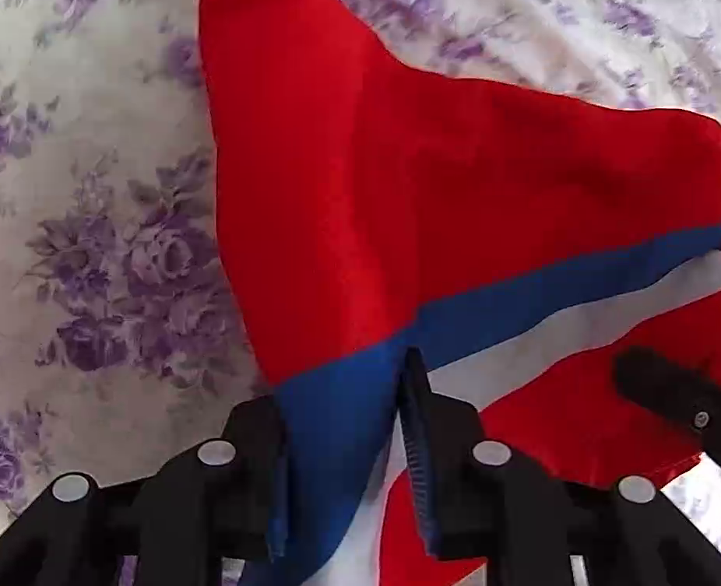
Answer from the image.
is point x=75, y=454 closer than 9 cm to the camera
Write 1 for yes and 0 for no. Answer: 0
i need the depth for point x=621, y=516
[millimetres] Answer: It's 66 mm away.
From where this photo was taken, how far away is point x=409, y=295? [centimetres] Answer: Point x=409, y=295 sits about 14 cm away.
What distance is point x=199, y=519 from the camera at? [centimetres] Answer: Around 7 cm.
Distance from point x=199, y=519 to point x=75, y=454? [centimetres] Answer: Roughly 8 cm.
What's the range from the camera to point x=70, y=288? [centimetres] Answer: Estimated at 13 cm.
